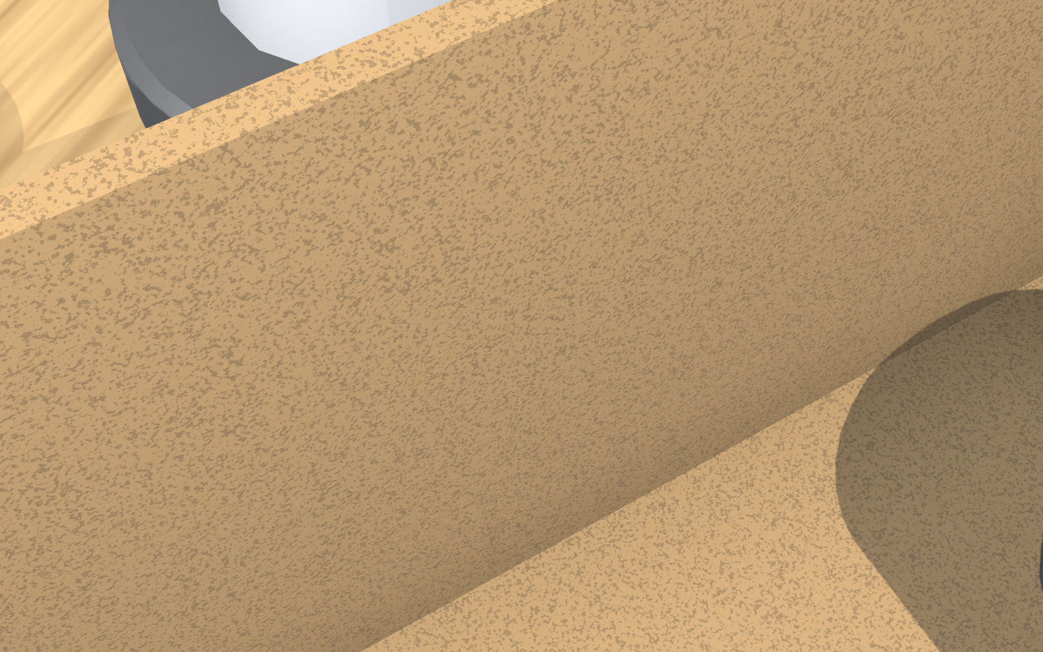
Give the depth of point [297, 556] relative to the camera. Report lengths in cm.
25.7 centimetres.
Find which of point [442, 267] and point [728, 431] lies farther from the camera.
Point [728, 431].
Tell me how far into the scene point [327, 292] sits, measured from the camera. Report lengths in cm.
20.1 centimetres.
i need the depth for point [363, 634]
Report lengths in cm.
30.0 centimetres.
